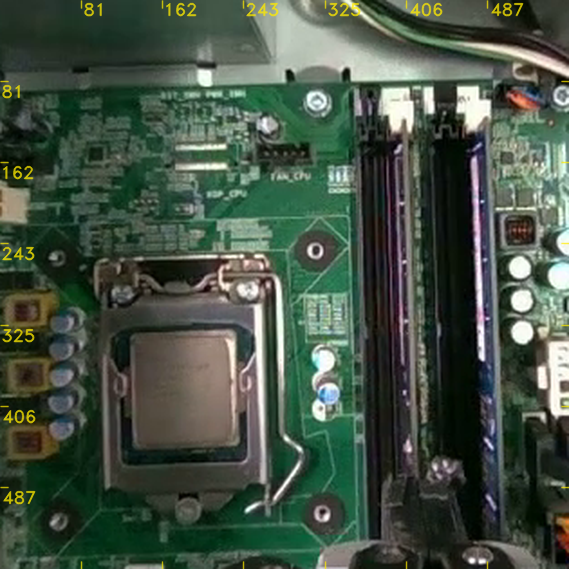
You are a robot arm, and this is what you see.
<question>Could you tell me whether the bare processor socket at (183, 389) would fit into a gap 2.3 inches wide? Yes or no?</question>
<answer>Yes.</answer>
